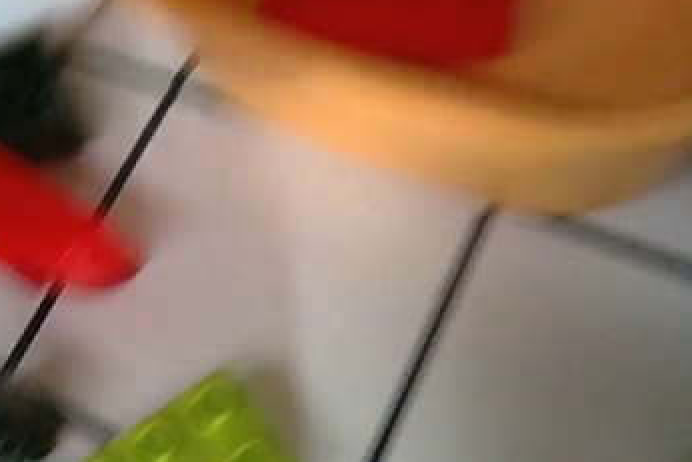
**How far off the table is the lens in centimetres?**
about 20 cm

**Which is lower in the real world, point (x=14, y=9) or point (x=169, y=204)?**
point (x=169, y=204)

